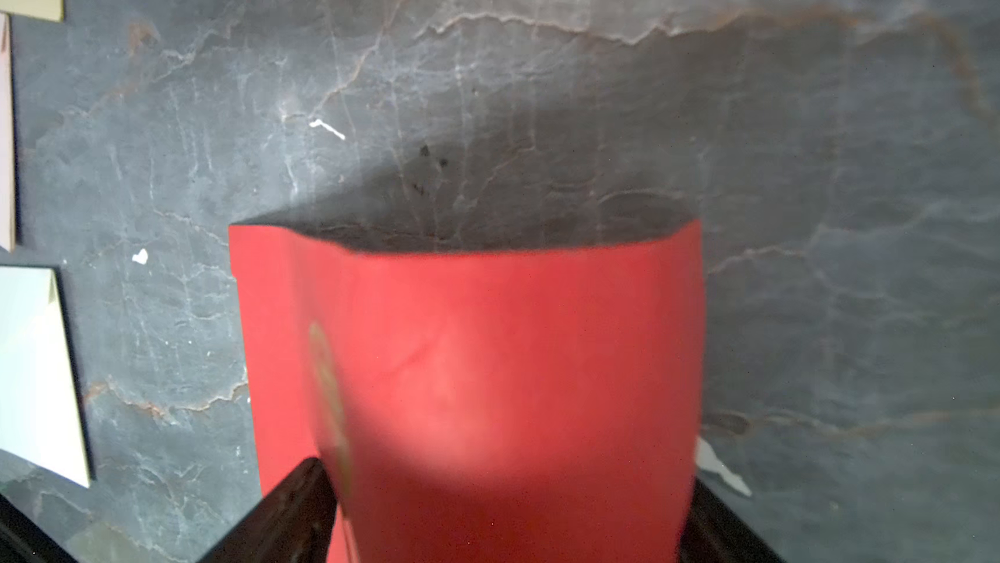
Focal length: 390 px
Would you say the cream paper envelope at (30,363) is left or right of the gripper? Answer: left
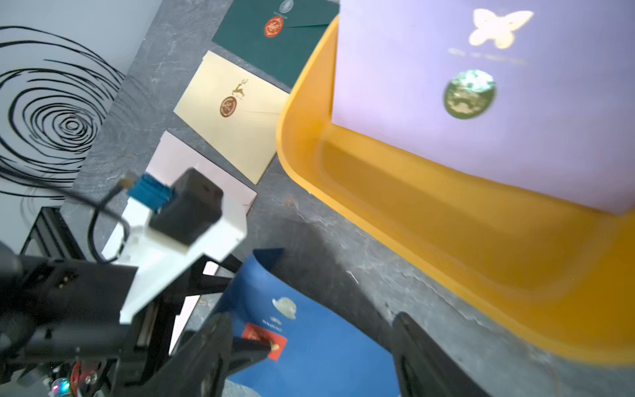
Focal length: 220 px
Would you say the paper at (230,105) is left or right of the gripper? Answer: left
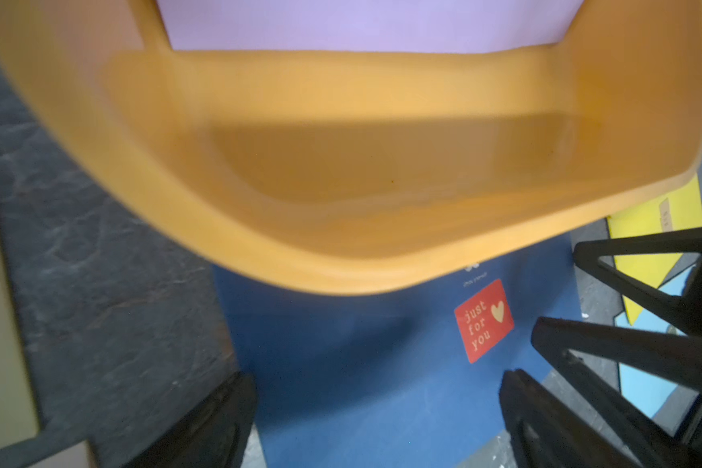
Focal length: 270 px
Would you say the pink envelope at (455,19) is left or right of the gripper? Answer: right
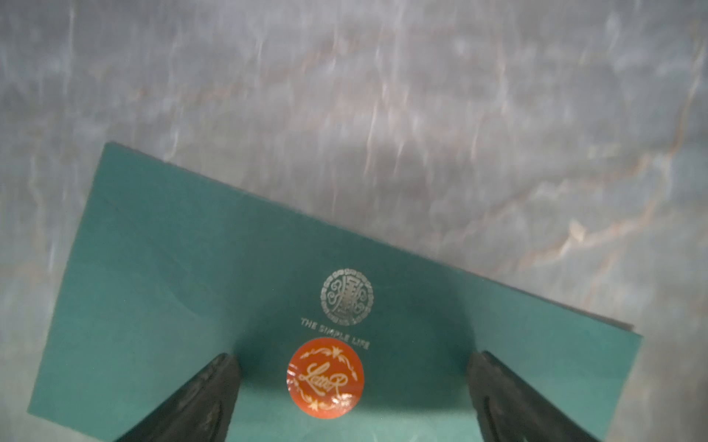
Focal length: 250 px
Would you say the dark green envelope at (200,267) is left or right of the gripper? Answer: left
